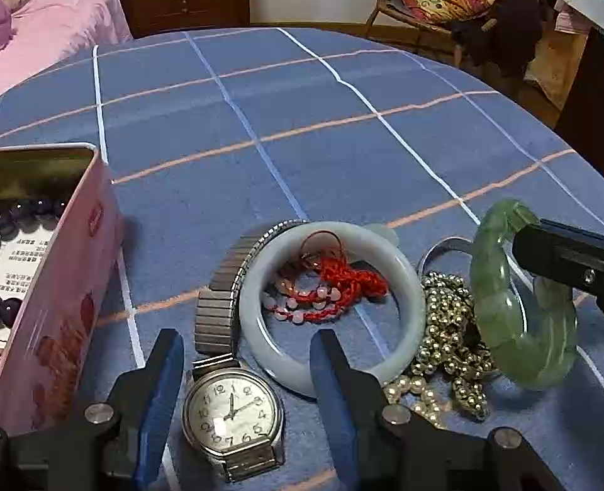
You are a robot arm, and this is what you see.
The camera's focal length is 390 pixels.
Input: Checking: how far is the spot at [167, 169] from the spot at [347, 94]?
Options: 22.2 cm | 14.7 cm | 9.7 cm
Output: 14.7 cm
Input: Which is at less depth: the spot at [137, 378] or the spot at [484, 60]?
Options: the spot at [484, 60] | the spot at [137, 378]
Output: the spot at [137, 378]
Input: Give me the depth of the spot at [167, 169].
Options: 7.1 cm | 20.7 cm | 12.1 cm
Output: 20.7 cm
